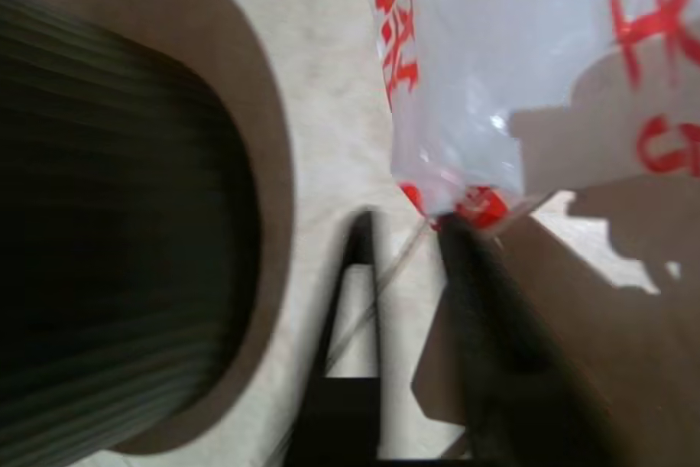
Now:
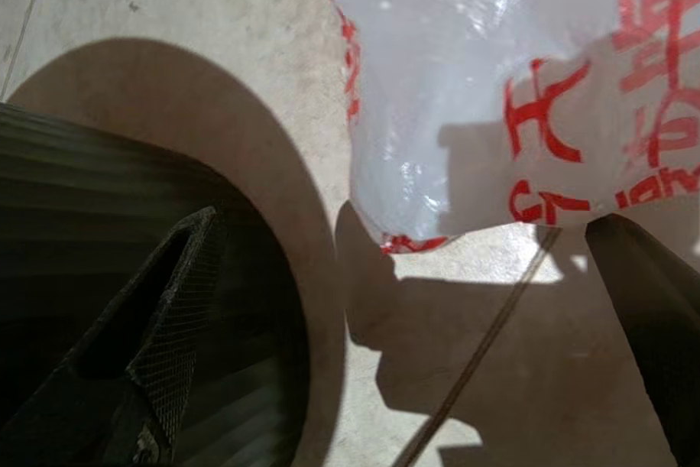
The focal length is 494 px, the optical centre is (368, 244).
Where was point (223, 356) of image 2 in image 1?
[160, 221]
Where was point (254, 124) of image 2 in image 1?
[229, 27]
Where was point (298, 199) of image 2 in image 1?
[262, 99]
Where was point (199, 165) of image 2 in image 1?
[177, 63]
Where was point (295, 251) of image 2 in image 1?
[256, 148]
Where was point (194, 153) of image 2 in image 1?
[178, 55]
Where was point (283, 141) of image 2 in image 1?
[253, 42]
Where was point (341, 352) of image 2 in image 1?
[287, 245]
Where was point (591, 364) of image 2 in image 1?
[505, 264]
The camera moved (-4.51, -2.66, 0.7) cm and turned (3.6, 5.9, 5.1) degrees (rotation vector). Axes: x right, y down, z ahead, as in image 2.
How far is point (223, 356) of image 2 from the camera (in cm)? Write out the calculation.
In image 1: (160, 221)
Lens distortion: small
Without the rotation = (160, 221) rotated by (-3.6, -5.9, -5.1) degrees = (97, 274)
Disparity in x = 97 - 223 = -126 px
Pixels from centre = 97 - 368 = -271 px
Depth = (focal length · move right - pixels from centre · move ahead) / disparity = (494 · (-4.51) - (-271) · 0.7) / (-126) = (-2227.94 - (-189.7)) / (-126) = -2038.24 / (-126) = 16.2 cm
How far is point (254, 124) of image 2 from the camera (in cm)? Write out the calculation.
In image 1: (229, 27)
Lens distortion: small
Without the rotation = (229, 27) rotated by (-3.6, -5.9, -5.1) degrees = (159, 71)
Disparity in x = 159 - 254 = -95 px
Pixels from centre = 159 - 368 = -209 px
Depth = (focal length · move right - pixels from centre · move ahead) / disparity = (494 · (-4.51) - (-209) · 0.7) / (-95) = (-2227.94 - (-146.3)) / (-95) = -2081.64 / (-95) = 21.9 cm
